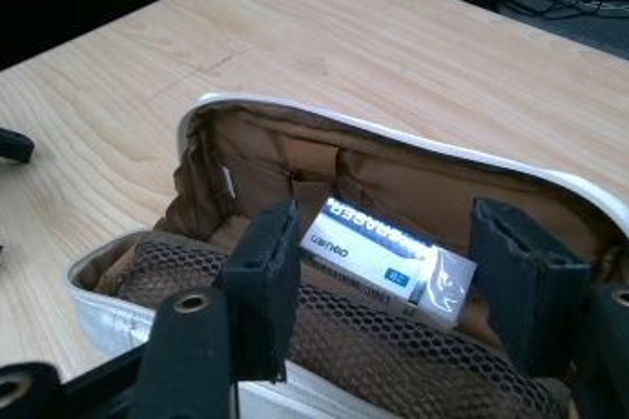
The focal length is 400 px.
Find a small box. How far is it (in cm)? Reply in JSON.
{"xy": [387, 261], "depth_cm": 8.4}
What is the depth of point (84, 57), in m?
0.383
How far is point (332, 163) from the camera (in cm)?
17.5
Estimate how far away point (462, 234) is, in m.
0.178
